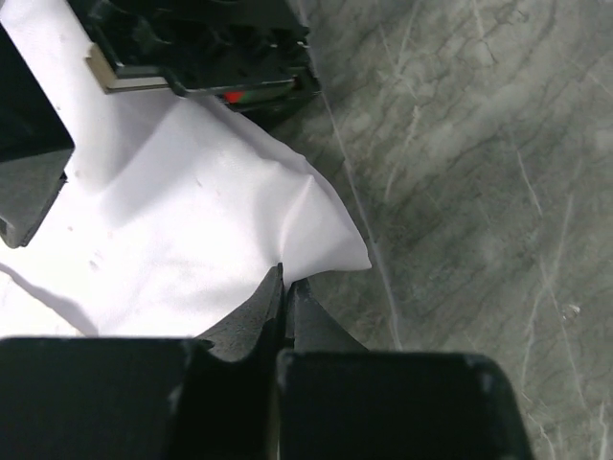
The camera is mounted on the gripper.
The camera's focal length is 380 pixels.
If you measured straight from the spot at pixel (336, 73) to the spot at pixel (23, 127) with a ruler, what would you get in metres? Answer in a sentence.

distance from the spot at pixel (336, 73) to the spot at pixel (23, 127) is roughly 0.136m

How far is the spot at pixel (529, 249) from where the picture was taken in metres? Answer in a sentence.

From the lens, the spot at pixel (529, 249) is about 0.175m away.

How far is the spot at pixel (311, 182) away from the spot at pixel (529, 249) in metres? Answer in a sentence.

The direct distance between the spot at pixel (311, 182) and the spot at pixel (529, 249) works out to 0.107m.

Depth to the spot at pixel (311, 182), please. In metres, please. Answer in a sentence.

The camera's distance to the spot at pixel (311, 182) comes out to 0.163m.

